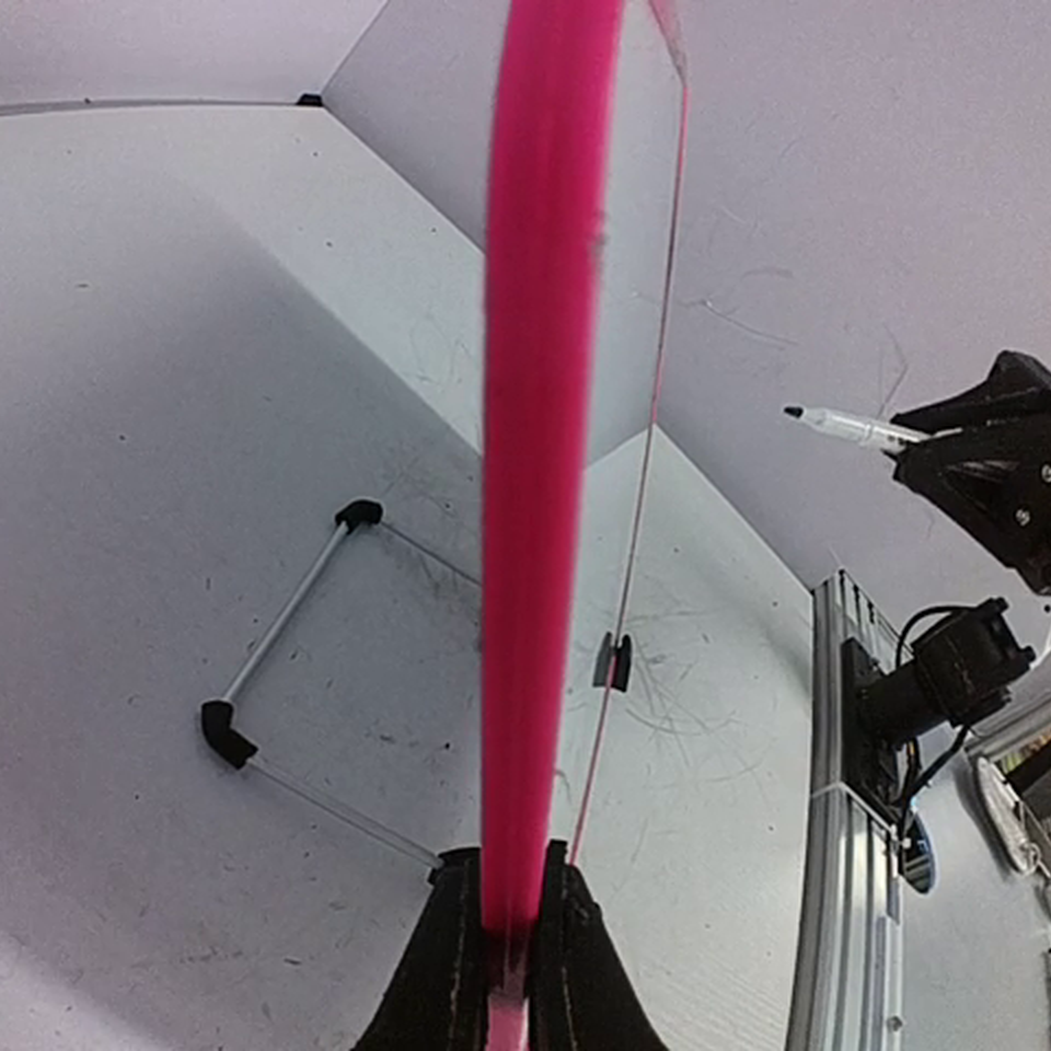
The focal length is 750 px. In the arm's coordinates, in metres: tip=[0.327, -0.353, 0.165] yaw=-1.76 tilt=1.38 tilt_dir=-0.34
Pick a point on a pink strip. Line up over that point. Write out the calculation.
Pink strip: pixel (561, 42)
Going straight down, the gripper lands at: (188, 1009)
Gap right in the picture ≈ -0.058 m (measured parallel to the ground, though from here the point appears right of the landing spot)
Gap up in the picture ≈ 0.004 m
Picture right, in the arm's axes = (cos(yaw), sin(yaw)) = (cos(-1.76), sin(-1.76)) = (-0.188, -0.982)
Picture up, in the arm's axes = (-sin(yaw), cos(yaw)) = (0.982, -0.188)
Move = gap right × picture right + gap up × picture up = -0.058 × (-0.188, -0.982) + 0.004 × (0.982, -0.188) = (0.015, 0.056) m
Target = tip + move = (0.327, -0.353) + (0.015, 0.056) = (0.342, -0.297) m
Distance to move = √(0.015² + 0.056²) = 0.058 m
Lined up before moving (within 0.02 m)? 0.058 ≥ 0.02, so no
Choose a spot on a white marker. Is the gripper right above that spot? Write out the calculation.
White marker: pixel (876, 436)
Going straight down, the gripper lands at: (188, 1009)
Gap right in the picture ≈ 0.119 m
Gap up in the picture ≈ 0.162 m
Picture right, in the arm's axes = (cos(yaw), sin(yaw)) = (cos(-1.76), sin(-1.76)) = (-0.188, -0.982)
Picture up, in the arm's axes = (-sin(yaw), cos(yaw)) = (0.982, -0.188)
Move = gap right × picture right + gap up × picture up = 0.119 × (-0.188, -0.982) + 0.162 × (0.982, -0.188) = (0.137, -0.147) m
Target = tip + move = (0.327, -0.353) + (0.137, -0.147) = (0.464, -0.500) m
Distance to move = √(0.137² + (-0.147)²) = 0.201 m
Lined up (within 0.02 m)? 0.201 ≥ 0.02, so no
